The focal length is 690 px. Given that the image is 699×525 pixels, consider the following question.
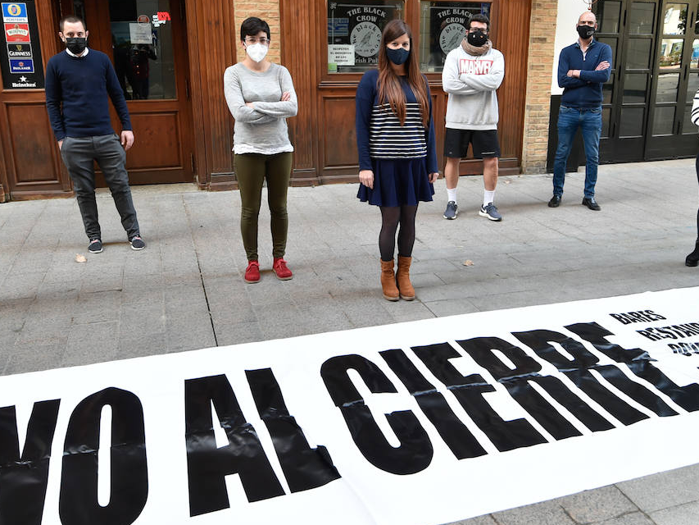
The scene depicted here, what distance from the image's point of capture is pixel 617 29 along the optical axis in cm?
1037

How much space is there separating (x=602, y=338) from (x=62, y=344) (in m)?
3.55

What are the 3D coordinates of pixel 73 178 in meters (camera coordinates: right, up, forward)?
(-2.55, 0.78, 6.53)

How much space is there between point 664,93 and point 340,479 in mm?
10202

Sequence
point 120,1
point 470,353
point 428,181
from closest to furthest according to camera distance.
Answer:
point 470,353
point 428,181
point 120,1

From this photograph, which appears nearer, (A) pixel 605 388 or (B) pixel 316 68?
(A) pixel 605 388

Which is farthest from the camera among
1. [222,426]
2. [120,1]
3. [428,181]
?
[120,1]

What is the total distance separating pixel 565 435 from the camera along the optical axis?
135 inches

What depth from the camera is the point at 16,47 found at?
8.16 meters

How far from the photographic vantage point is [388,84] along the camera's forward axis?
4917 millimetres

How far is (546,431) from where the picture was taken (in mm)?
3456

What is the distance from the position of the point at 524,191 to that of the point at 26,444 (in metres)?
7.13

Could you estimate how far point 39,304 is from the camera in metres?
5.33

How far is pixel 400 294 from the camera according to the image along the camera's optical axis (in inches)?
210

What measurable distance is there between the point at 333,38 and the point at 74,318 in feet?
18.0

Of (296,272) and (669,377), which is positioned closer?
(669,377)

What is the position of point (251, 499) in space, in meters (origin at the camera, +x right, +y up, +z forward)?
(-0.42, -1.01, 3.00)

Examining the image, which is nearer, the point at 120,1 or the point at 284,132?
the point at 284,132

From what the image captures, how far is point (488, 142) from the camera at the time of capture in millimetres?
7571

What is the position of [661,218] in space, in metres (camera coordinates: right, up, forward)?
(3.64, 0.51, 7.82)

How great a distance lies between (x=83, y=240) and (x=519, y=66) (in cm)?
626

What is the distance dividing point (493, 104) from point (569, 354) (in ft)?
13.0

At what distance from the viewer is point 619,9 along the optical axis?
33.8 feet
